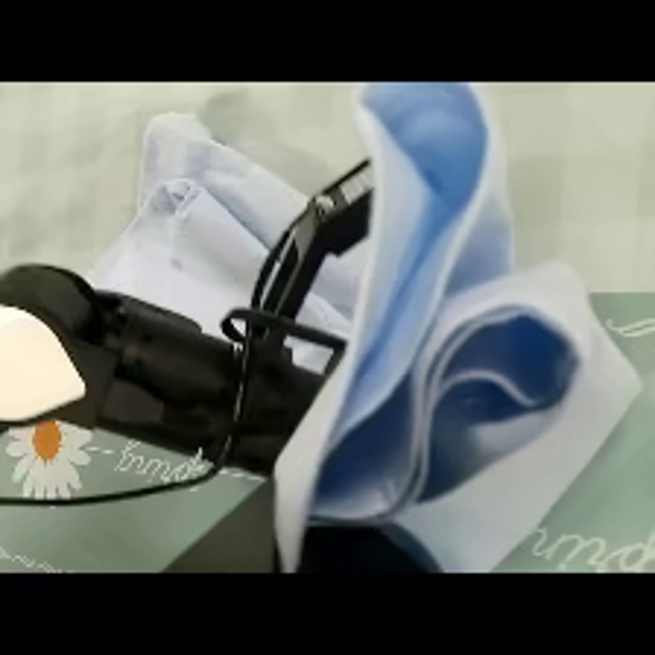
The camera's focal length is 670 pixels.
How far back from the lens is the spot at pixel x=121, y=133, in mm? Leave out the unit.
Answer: 577
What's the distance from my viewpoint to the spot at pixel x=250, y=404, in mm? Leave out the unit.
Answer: 367
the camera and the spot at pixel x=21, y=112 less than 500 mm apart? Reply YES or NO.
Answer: NO
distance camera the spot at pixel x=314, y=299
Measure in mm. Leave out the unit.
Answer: 458
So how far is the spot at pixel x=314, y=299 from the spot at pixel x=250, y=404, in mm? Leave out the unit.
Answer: 120
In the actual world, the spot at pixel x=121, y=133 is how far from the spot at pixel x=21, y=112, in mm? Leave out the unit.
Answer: 144
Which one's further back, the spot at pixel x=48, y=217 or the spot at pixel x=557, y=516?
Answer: spot at pixel x=48, y=217
